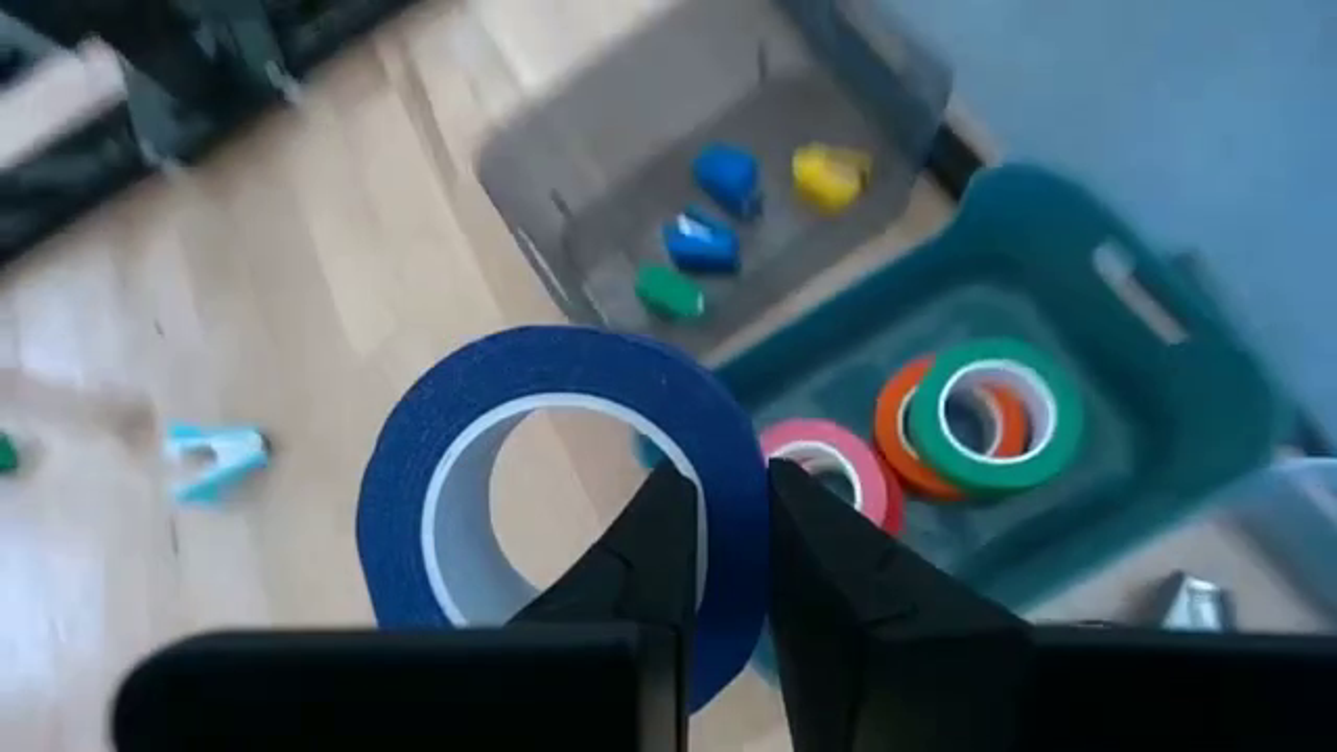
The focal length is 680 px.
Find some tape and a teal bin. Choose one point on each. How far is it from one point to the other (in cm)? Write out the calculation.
Tape: at (991, 362), depth ≈ 28.3 cm
Teal bin: at (1037, 272), depth ≈ 31.1 cm
Gap in the image plane ≈ 5.4 cm
Depth gap = 31.1 - 28.3 = 2.8 cm
Straight-line distance = √(gap in the image plane² + depth gap²) = √(5.4² + 2.8²) = 6.1 cm
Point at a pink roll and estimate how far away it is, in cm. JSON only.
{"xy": [805, 439], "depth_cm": 28.8}
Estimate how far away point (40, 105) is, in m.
0.579
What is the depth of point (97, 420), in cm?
45.2
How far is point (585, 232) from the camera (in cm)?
40.8
